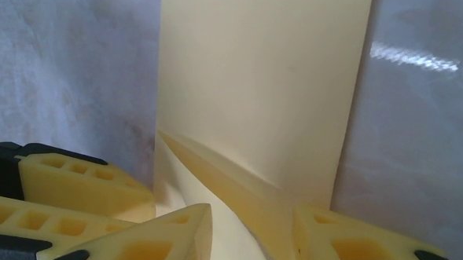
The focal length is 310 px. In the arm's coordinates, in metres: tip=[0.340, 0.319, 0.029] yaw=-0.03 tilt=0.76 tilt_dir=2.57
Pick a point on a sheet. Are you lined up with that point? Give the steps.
Sheet: at (266, 35)
Going straight down, the gripper lands at: (285, 199)
Offset right in the picture ≈ -0.006 m
Offset up in the picture ≈ 0.056 m
Picture right, in the arm's axes = (cos(yaw), sin(yaw)) = (cos(-0.03), sin(-0.03)) = (1.000, -0.030)
Picture up, in the arm's axes = (-sin(yaw), cos(yaw)) = (0.030, 1.000)
Move = offset right × picture right + offset up × picture up = -0.006 × (1.000, -0.030) + 0.056 × (0.030, 1.000) = (-0.004, 0.056) m
Goal = tip + move = (0.340, 0.319) + (-0.004, 0.056) = (0.336, 0.375) m
Distance to move = √((-0.004)² + 0.056²) = 0.056 m
Lined up (within 0.02 m)? 0.056 ≥ 0.02, so no
